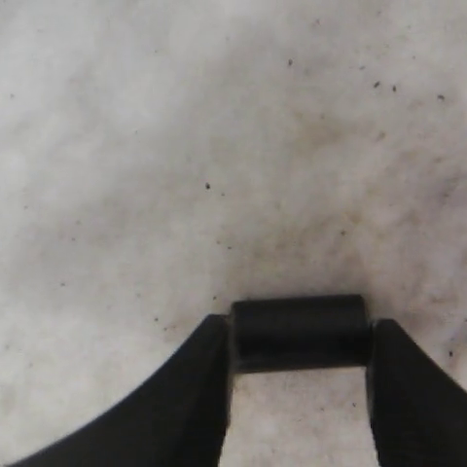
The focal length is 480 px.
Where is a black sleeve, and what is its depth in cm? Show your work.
Position in the image: (299, 334)
Opposite edges: (298, 298), (302, 369)
Apparent size = sqrt((302 - 298)^2 + (369 - 298)^2) = 71 px
True size: about 1.7 cm
Depth = focal length * true size / apparent size = 480 * 1.7 / 71 = 11.5 cm
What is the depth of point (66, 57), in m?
0.112
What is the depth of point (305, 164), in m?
0.120
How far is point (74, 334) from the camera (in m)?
0.126
